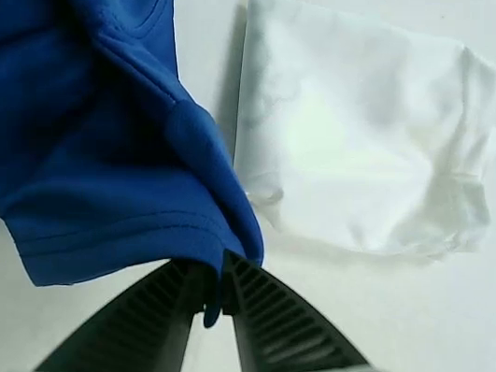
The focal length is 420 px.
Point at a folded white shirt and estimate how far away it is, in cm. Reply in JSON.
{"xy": [361, 135], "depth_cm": 23.7}
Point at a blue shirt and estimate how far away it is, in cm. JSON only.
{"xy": [92, 115], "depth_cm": 18.2}
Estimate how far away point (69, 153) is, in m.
0.178
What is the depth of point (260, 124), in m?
0.213
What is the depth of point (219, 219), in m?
0.147
